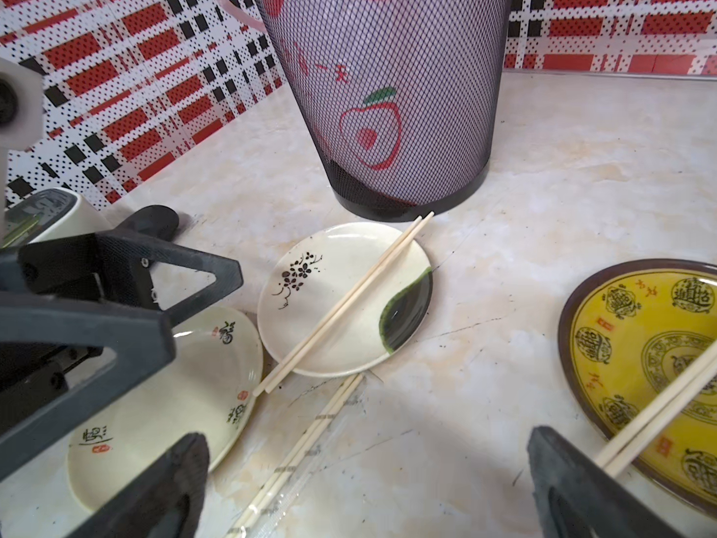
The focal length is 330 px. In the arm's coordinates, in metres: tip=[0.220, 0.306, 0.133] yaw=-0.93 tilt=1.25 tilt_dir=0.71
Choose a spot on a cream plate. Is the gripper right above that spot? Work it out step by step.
Cream plate: at (196, 396)
Going straight down, the gripper lands at: (414, 536)
Error right in the picture ≈ -0.165 m
Error up in the picture ≈ 0.087 m
Picture right, in the arm's axes = (cos(yaw), sin(yaw)) = (cos(-0.93), sin(-0.93)) = (0.598, -0.802)
Picture up, in the arm's axes = (-sin(yaw), cos(yaw)) = (0.802, 0.598)
Move = error right × picture right + error up × picture up = -0.165 × (0.598, -0.802) + 0.087 × (0.802, 0.598) = (-0.029, 0.184) m
New position = tip + move = (0.220, 0.306) + (-0.029, 0.184) = (0.191, 0.490) m
Distance to move = √((-0.029)² + 0.184²) = 0.186 m
Lined up (within 0.02 m)? 0.186 ≥ 0.02, so no
